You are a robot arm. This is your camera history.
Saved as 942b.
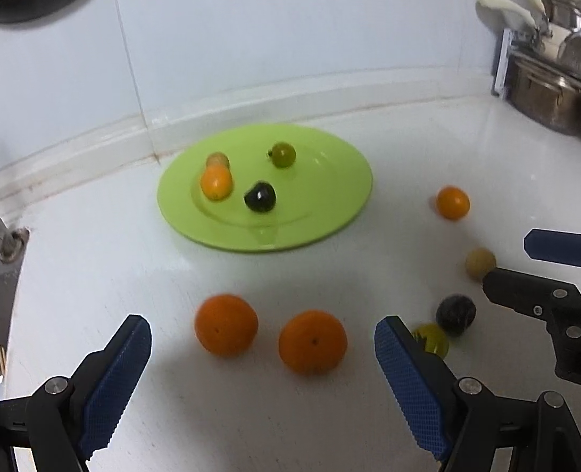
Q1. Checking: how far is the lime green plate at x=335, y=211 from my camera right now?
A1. Around 28.7 cm.

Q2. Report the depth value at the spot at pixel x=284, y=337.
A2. Around 18.6 cm.

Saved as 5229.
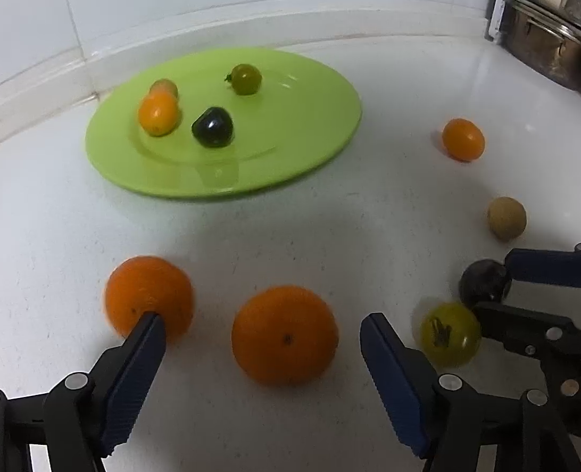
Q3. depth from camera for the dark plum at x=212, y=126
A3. Around 20.3 cm.

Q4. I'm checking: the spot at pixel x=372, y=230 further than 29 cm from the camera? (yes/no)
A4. No.

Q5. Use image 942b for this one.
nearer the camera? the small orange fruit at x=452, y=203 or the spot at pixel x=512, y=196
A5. The small orange fruit at x=452, y=203.

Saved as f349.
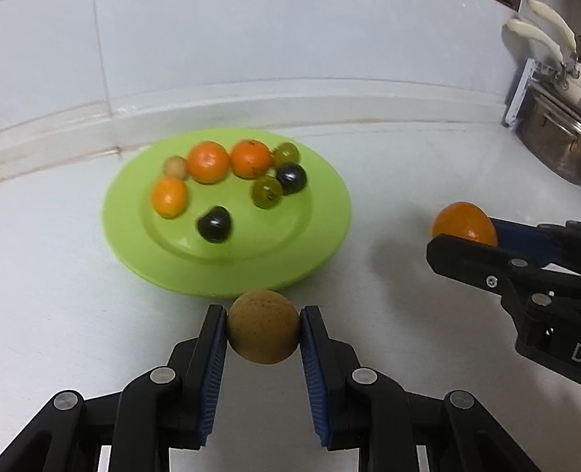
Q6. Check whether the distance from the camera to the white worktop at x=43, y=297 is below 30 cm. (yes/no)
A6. Yes.

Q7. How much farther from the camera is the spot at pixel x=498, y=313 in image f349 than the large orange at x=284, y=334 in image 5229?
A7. 13.2 cm.

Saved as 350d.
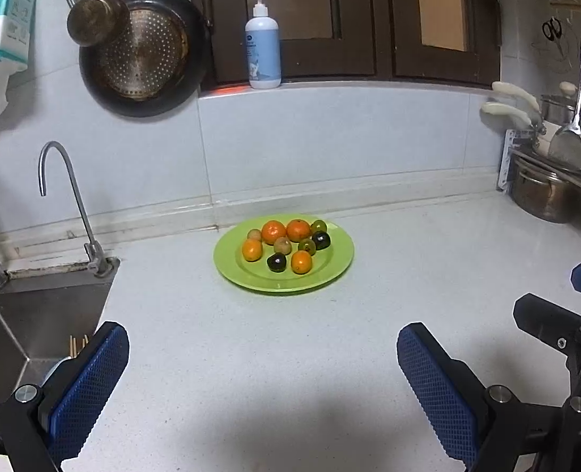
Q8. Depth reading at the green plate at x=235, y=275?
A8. Around 45.7 cm.

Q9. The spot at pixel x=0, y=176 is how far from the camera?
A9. Around 46.4 cm.

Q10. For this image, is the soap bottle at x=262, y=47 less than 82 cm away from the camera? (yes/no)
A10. Yes.

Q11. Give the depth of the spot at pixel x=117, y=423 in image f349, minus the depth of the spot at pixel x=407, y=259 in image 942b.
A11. -20.8 cm.

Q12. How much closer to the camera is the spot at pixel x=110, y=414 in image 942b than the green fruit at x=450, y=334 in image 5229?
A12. 5.2 cm.

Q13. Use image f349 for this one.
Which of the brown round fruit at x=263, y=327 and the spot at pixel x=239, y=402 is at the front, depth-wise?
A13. The brown round fruit at x=263, y=327.

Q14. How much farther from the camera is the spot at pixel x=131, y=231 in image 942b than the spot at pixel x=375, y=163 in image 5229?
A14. 7.9 cm.

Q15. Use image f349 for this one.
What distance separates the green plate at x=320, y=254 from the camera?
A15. Around 24.4 cm.

